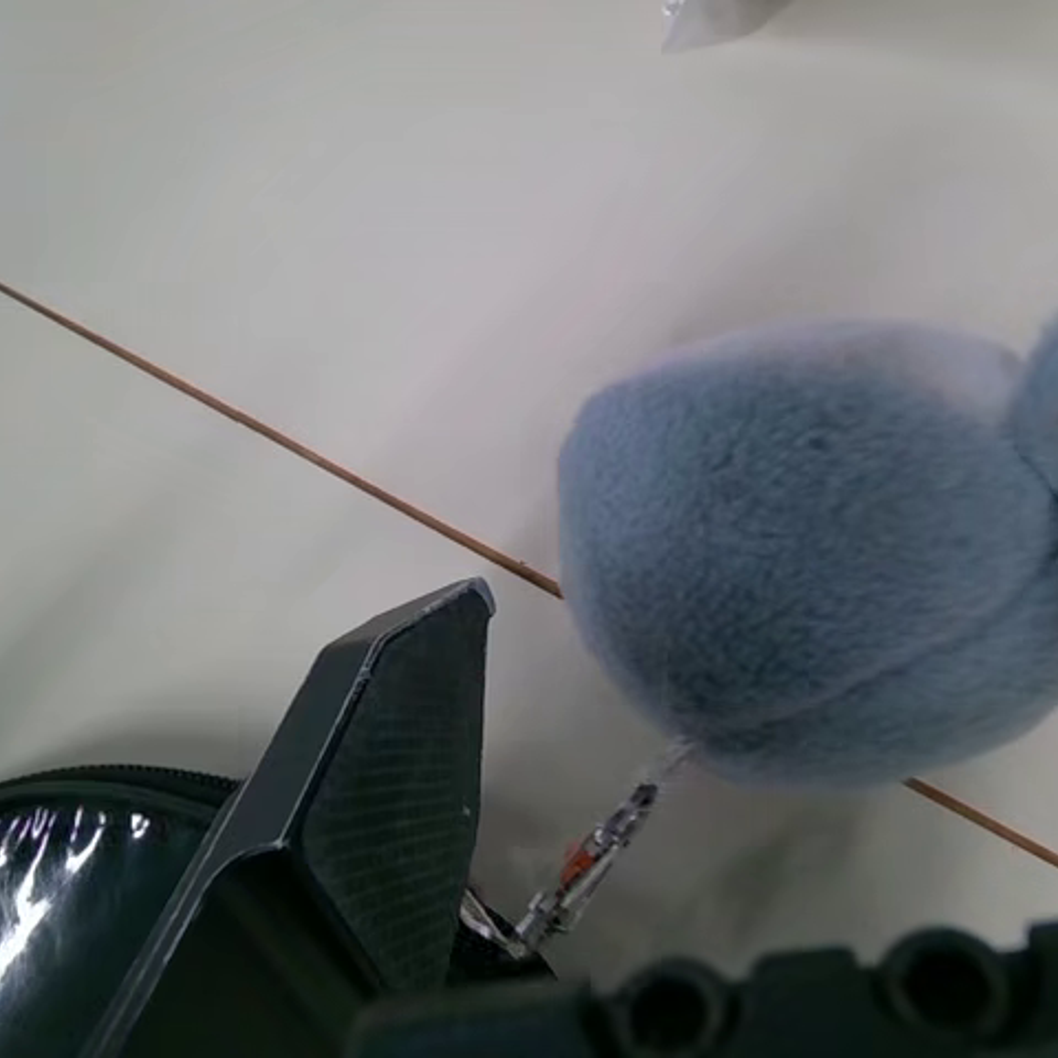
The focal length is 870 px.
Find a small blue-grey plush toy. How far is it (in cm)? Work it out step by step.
Position in the image: (838, 549)
Opposite edges: (919, 324), (955, 761)
Size in the image = √((955 - 919)² + (761 - 324)²) = 438 px
True size ≈ 5.3 cm
Distance = focal length × true size / size in the image = 870 × 5.3 / 438 = 10.5 cm
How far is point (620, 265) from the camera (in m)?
0.21
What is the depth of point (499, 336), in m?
0.20
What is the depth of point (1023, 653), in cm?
9.7
